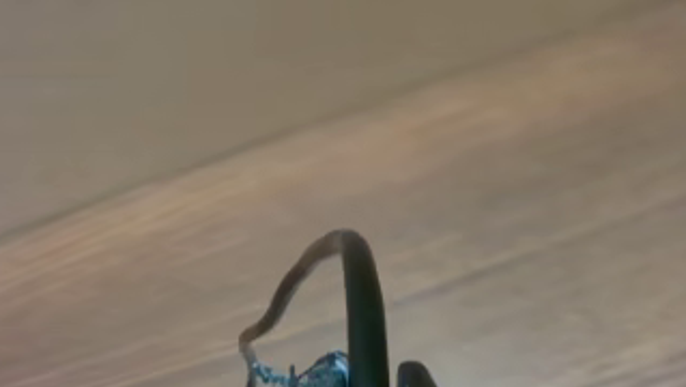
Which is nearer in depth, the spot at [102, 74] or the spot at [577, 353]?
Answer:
The spot at [577, 353].
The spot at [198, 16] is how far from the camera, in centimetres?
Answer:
~45.8 centimeters.
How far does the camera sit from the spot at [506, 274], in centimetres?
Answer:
~42.6 centimeters.
